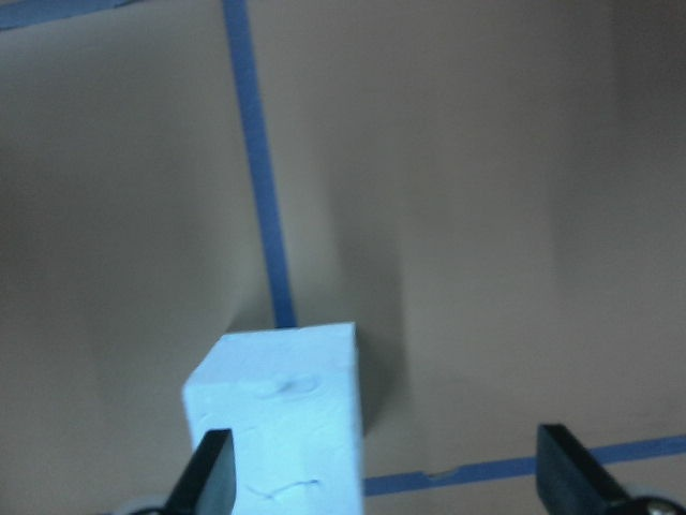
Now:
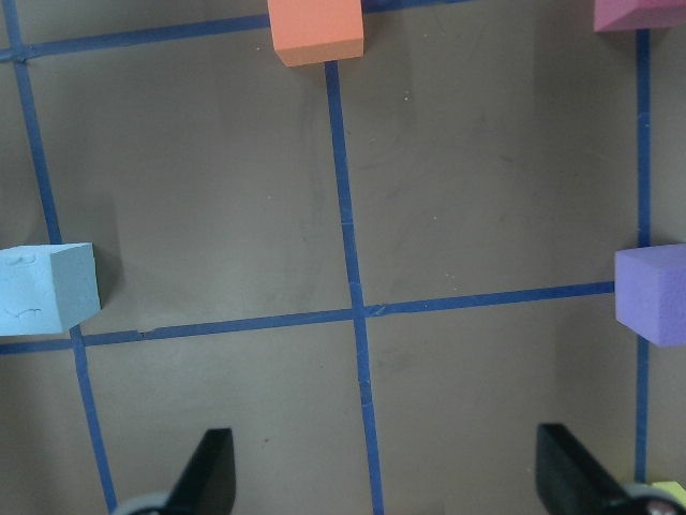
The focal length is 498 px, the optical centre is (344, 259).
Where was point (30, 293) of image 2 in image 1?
[304, 452]
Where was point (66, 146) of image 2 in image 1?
[311, 147]
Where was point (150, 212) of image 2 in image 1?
[464, 263]
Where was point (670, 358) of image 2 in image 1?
out of view
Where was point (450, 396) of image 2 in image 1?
out of view
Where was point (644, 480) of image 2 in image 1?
out of view
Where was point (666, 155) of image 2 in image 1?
out of view
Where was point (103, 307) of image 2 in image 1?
[368, 433]
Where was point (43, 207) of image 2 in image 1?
[262, 262]
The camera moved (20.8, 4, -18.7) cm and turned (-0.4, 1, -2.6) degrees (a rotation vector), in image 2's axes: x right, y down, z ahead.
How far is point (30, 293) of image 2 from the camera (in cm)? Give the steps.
Same point in image 1: (304, 452)
Lens distortion: small
Corrected for the turn = (304, 452) rotated by (0.4, -1, 2.6) degrees = (287, 446)
Disparity in x = 287 - 30 = 257 px
Pixels from centre = 287 - 344 = -57 px
Depth = (focal length * move right - pixels from centre * move ahead) / disparity = (498 * 20.8 - (-57) * (-18.7)) / 257 = (10358.4 - 1065.9) / 257 = 9292.5 / 257 = 36.2 cm
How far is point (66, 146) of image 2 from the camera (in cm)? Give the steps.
Same point in image 1: (311, 147)
Lens distortion: small
Corrected for the turn = (311, 147) rotated by (0.4, -1, 2.6) degrees = (307, 142)
Disparity in x = 307 - 66 = 241 px
Pixels from centre = 307 - 344 = -37 px
Depth = (focal length * move right - pixels from centre * move ahead) / disparity = (498 * 20.8 - (-37) * (-18.7)) / 241 = (10358.4 - 691.9) / 241 = 9666.5 / 241 = 40.1 cm
